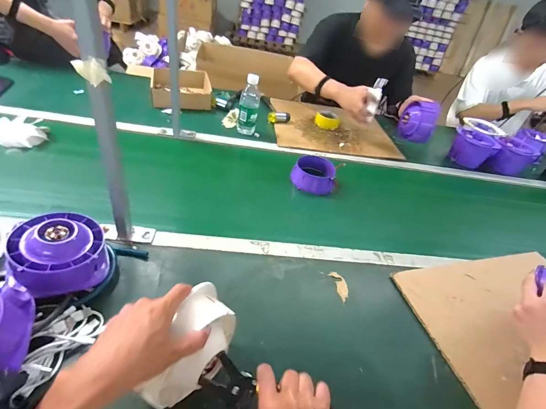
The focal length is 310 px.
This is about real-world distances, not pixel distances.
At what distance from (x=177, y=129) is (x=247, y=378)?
0.751 m

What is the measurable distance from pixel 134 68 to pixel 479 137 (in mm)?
2248

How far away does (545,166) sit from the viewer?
1.121 meters

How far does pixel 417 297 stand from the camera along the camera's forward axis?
63.4 cm

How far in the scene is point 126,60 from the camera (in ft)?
7.312

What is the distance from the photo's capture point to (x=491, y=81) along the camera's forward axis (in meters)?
1.332

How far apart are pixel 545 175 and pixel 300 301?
1.110 metres

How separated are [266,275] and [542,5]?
55.93 inches

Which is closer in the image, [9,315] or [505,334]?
[9,315]

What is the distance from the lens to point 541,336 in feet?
1.551

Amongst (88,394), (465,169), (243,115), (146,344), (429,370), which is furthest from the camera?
(465,169)

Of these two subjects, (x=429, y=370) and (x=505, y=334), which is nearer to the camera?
(x=429, y=370)

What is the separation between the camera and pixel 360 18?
1.139 meters

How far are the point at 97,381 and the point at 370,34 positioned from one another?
1280 mm

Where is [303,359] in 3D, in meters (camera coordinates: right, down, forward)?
(0.049, 0.249, 0.496)

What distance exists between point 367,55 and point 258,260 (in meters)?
0.983

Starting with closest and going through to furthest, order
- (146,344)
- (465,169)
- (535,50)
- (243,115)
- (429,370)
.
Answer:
(146,344), (429,370), (243,115), (465,169), (535,50)

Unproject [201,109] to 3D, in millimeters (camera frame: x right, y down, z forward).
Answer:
(-251, -334, 1094)

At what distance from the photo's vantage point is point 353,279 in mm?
635

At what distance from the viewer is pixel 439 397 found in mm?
480

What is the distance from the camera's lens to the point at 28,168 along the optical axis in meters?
0.789

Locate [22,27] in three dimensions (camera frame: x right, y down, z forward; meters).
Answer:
(-0.874, -0.620, 1.084)

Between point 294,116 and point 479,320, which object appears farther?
point 294,116
